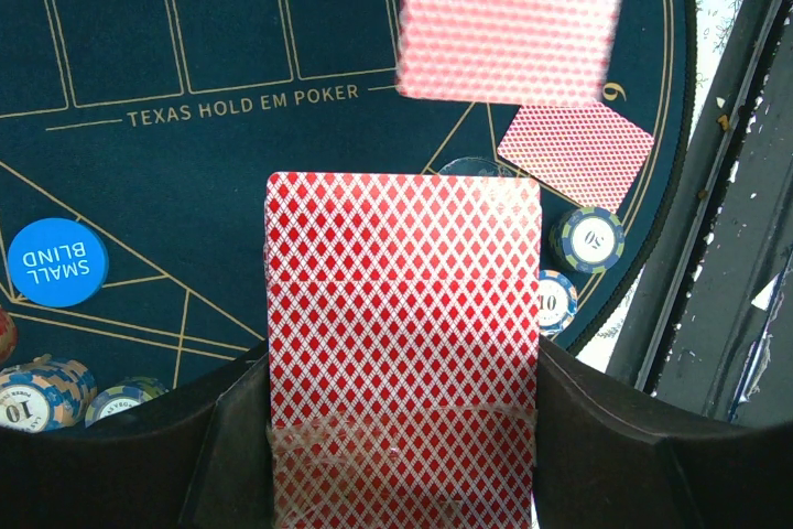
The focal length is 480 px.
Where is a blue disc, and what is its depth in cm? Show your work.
Pixel: (57, 256)
Edges: (8, 262), (108, 262)
Apparent span = 108 - 8 = 100 px
Physical span ≈ 5.2 cm
Distance = focal length * physical span / apparent span = 480 * 5.2 / 100 = 25.0 cm
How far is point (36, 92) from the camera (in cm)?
26.2
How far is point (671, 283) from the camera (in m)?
0.326
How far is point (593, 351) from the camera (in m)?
0.314
